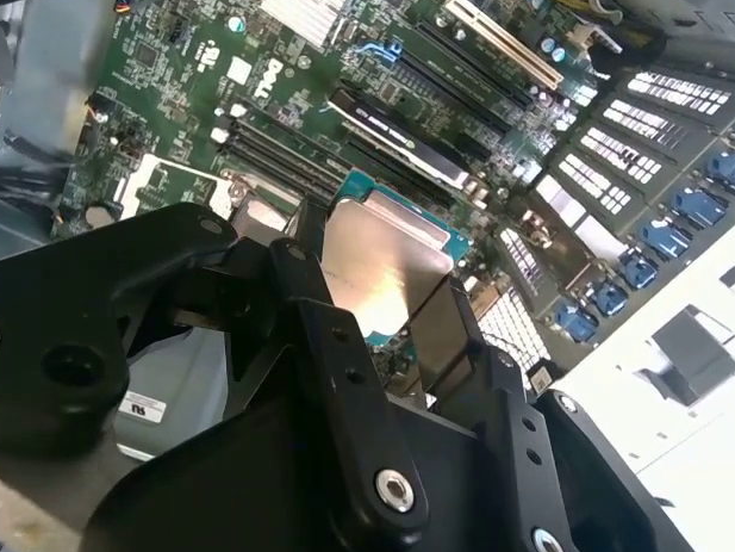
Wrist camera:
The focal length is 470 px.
[request] What is the true 3D distance from the spot at pixel (x=438, y=131) to the spot at pixel (x=599, y=322) (cm)? Roughly is fine.
[reply] 16 cm
[request] Which lies at a shorter distance from the camera: the spot at pixel (x=19, y=50) or the spot at pixel (x=572, y=426)?
[reply] the spot at pixel (x=572, y=426)
[request] Who's closer to the camera, the spot at pixel (x=291, y=417) or the spot at pixel (x=185, y=296)?
[reply] the spot at pixel (x=291, y=417)
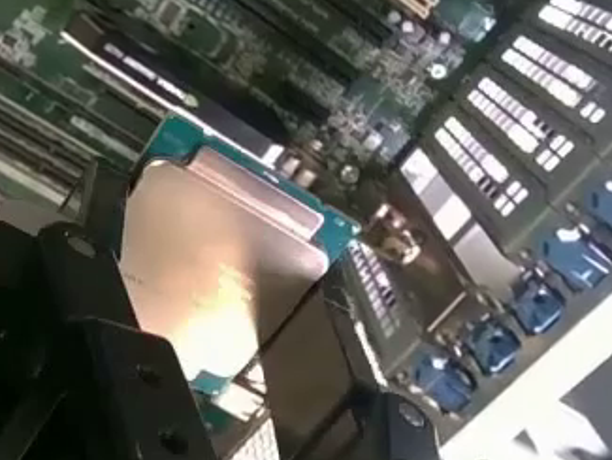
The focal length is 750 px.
[request] What is the true 3D distance from the spot at pixel (x=149, y=447) to the spot at pixel (x=516, y=117) (cm)? Roughly is fine.
[reply] 25 cm
[request] Which lies at a shorter distance from the camera: the spot at pixel (x=76, y=153) or the spot at pixel (x=134, y=353)?
[reply] the spot at pixel (x=134, y=353)
[request] Who's closer to the camera, the spot at pixel (x=573, y=272) or the spot at pixel (x=396, y=80)?
[reply] the spot at pixel (x=573, y=272)
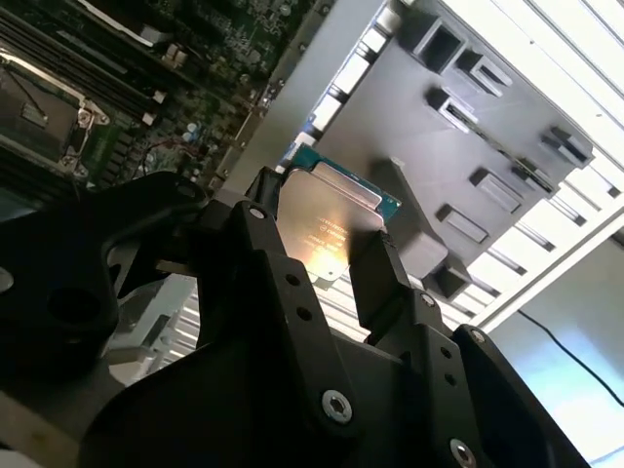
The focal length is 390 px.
[request] What is the true 3D distance from the spot at pixel (x=571, y=42) to the spot at pixel (x=592, y=418) (cm)? Roughly is fine.
[reply] 59 cm
[request] Which lies at a shorter distance from the camera: the spot at pixel (x=592, y=418) or the spot at pixel (x=555, y=97)?
[reply] the spot at pixel (x=555, y=97)
[request] Who's closer to the camera, the spot at pixel (x=213, y=49) or the spot at pixel (x=518, y=206)?
[reply] the spot at pixel (x=213, y=49)
